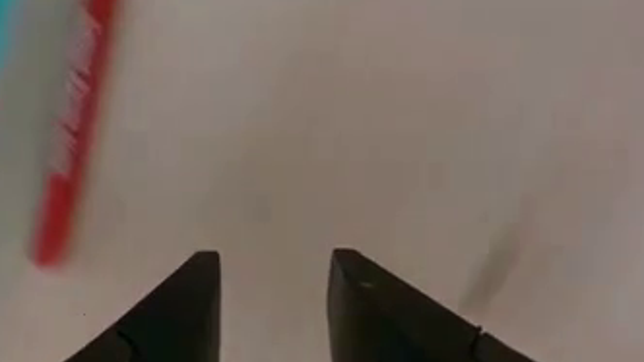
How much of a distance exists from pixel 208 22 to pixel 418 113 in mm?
49

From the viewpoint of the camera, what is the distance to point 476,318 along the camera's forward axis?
0.143 meters

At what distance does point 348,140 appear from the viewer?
0.452 feet

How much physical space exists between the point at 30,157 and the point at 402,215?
0.086m

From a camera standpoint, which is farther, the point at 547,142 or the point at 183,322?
the point at 547,142

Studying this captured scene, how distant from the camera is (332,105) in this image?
0.448ft

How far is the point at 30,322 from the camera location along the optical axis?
0.143 m

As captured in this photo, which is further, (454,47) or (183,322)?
(454,47)

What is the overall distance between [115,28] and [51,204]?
0.044m

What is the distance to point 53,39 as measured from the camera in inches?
5.28

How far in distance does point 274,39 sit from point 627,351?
10.0cm

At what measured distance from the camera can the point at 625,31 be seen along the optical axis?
0.135 meters

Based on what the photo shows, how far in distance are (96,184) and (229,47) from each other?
1.73 inches

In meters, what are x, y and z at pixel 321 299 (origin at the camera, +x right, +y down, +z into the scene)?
(-0.001, 0.026, 0.143)

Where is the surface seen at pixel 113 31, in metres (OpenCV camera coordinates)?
(-0.046, -0.033, 0.134)

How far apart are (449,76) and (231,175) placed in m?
0.050

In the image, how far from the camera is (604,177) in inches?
5.48

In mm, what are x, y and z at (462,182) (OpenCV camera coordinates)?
(29, 0, 139)

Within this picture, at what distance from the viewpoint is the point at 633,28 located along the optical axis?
0.443 feet

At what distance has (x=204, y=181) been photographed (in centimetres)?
13.9
